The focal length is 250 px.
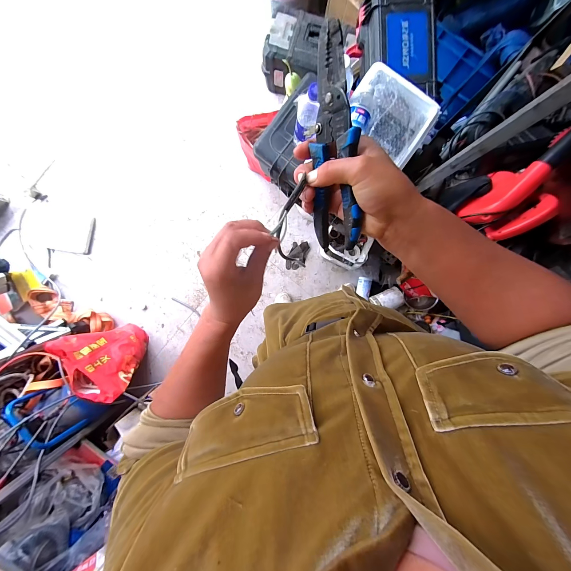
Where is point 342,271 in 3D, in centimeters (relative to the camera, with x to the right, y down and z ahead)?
(30.1, -7.2, 132.7)

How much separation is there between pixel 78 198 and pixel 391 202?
1.722 meters

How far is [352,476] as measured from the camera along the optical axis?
151mm

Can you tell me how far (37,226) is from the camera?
1.332 metres

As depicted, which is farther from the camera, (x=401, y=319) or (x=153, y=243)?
(x=153, y=243)

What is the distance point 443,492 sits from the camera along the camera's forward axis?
0.456 feet

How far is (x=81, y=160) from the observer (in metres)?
1.435

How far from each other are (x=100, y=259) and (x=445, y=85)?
1976 mm

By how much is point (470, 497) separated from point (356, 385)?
83 millimetres

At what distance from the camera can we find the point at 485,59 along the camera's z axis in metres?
1.033

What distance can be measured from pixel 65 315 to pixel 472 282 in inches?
64.74

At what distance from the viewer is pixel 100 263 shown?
134.4 centimetres

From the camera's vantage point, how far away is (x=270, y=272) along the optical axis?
4.412 feet

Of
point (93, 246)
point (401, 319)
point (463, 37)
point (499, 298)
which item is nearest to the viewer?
point (499, 298)

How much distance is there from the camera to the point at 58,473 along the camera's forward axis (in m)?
0.996

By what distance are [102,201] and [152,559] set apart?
1.651m

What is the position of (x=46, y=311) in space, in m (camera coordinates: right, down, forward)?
(-1.219, 0.132, 1.271)

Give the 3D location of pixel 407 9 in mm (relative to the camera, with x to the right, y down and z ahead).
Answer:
(388, -879, 793)

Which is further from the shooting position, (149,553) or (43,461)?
(43,461)

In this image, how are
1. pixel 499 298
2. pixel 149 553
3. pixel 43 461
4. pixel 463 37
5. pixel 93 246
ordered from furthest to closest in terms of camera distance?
pixel 93 246
pixel 463 37
pixel 43 461
pixel 499 298
pixel 149 553

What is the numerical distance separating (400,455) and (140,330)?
55.21 inches

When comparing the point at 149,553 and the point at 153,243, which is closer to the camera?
the point at 149,553

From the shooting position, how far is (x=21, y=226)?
4.361ft
